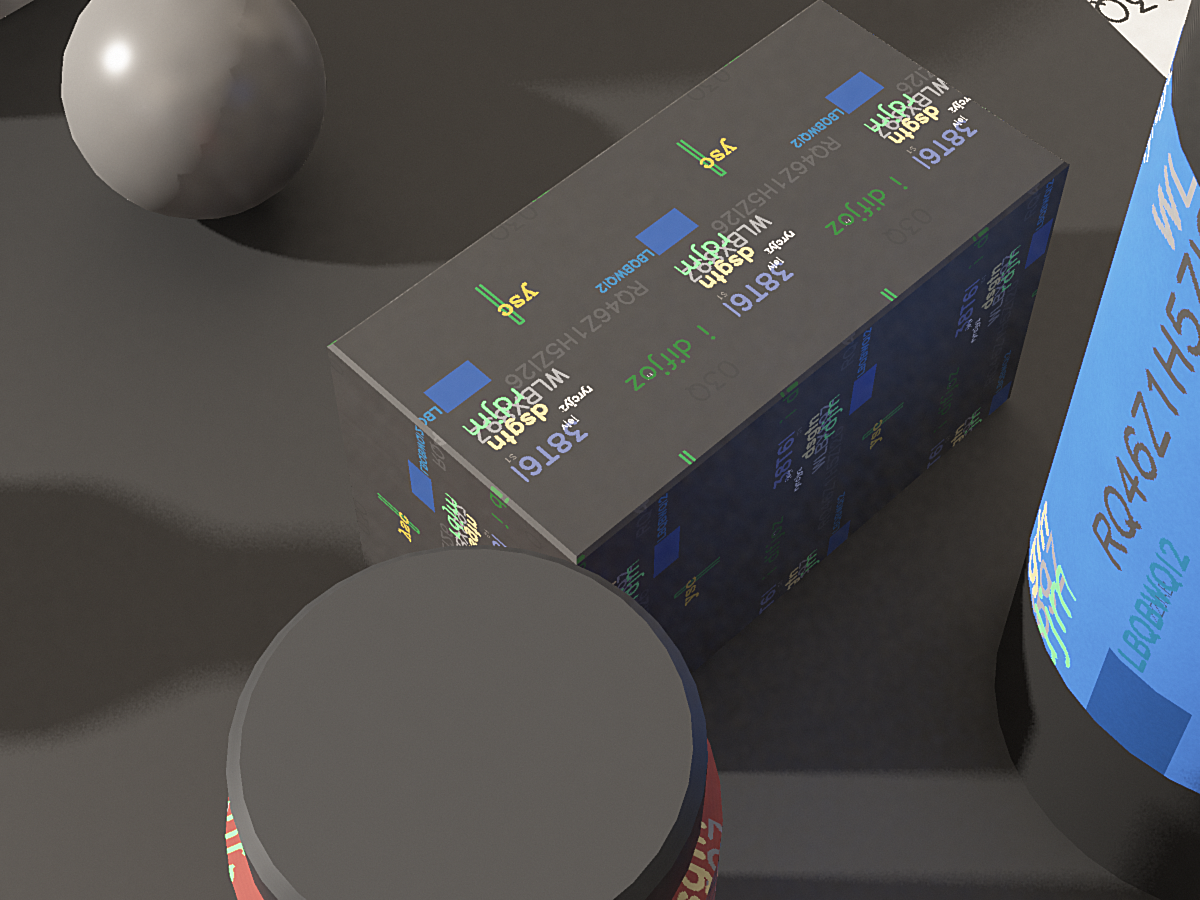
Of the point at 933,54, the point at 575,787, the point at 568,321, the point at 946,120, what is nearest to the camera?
the point at 575,787

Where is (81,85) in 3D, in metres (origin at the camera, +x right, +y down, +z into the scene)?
(-0.108, -0.076, 0.436)

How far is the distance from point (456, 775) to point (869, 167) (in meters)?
0.16

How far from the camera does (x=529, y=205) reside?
0.38 m

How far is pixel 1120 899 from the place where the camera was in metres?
0.38

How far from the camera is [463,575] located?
28.1 cm

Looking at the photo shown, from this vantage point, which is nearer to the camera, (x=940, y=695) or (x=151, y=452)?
(x=940, y=695)

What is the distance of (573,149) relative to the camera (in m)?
0.48

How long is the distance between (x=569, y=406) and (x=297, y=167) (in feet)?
0.43

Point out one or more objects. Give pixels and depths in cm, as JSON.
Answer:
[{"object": "ball", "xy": [194, 100], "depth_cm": 42.9}]

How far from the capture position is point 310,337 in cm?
45.1

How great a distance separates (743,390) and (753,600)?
0.06 metres

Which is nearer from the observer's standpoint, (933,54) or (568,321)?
(568,321)

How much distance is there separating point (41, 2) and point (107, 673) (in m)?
0.19

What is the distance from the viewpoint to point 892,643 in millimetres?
406

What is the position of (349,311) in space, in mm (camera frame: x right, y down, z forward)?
(-55, -30, 456)

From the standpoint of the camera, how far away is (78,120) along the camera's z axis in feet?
1.44

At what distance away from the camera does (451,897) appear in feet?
0.83
